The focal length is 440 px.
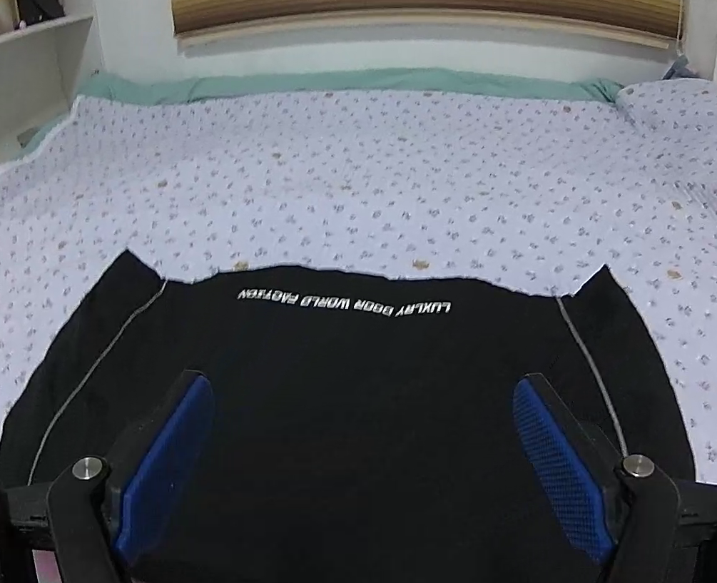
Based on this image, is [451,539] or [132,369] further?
[132,369]

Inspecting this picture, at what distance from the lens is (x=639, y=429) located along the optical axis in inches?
9.40

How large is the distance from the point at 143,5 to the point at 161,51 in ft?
0.525

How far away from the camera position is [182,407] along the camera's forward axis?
9.6cm

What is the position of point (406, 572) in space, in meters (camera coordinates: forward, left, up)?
(0.191, -0.024, -0.144)

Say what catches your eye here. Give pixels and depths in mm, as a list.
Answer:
- bed [440, 184]: 678 mm
- black garment [340, 427]: 255 mm

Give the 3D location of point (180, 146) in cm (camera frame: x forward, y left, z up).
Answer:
(85.9, 38.8, 30.8)

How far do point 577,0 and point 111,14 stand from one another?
129.4 centimetres

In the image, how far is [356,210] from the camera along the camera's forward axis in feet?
2.075

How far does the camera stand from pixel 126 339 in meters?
0.339

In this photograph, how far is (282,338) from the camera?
31.6cm

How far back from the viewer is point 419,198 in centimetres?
64.9

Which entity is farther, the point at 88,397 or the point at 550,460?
the point at 88,397

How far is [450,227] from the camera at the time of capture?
59.3cm

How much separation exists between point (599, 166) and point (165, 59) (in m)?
1.148

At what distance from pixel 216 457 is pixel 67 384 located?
6.20 inches

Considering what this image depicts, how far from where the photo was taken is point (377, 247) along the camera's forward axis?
57.3 cm

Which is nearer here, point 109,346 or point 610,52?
point 109,346
